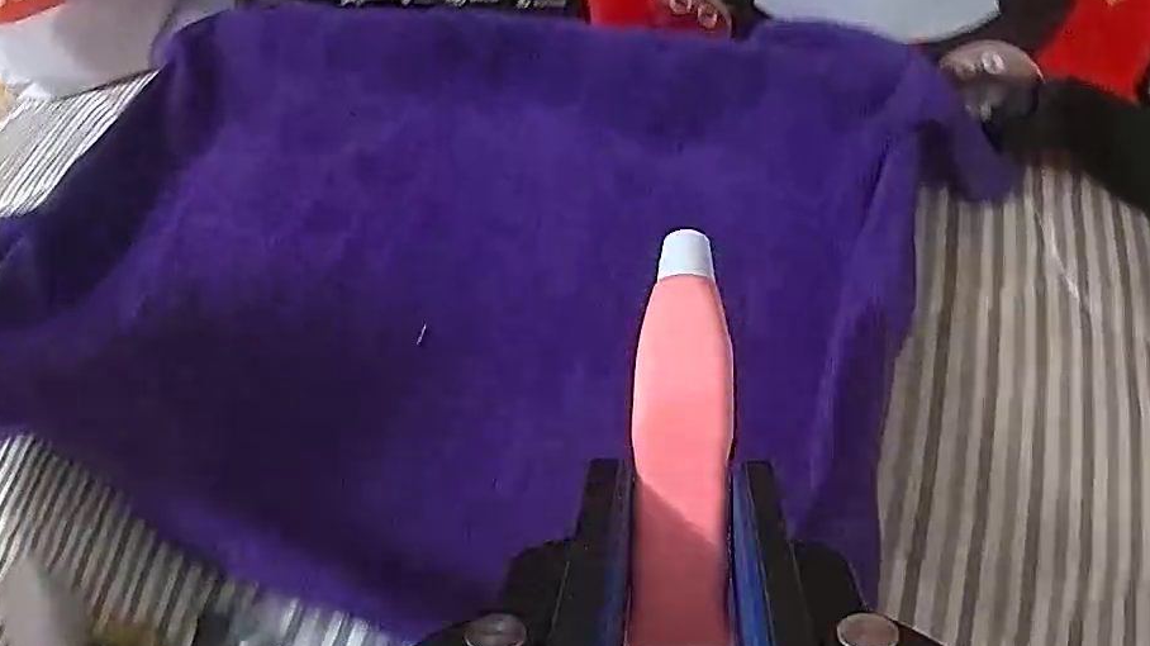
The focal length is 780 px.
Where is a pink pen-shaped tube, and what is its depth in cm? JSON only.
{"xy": [675, 645], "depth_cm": 10.4}
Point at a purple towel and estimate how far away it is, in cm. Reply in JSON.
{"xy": [331, 308], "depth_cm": 24.6}
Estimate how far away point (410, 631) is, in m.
0.150
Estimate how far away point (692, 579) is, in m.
0.110
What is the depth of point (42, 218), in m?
0.245
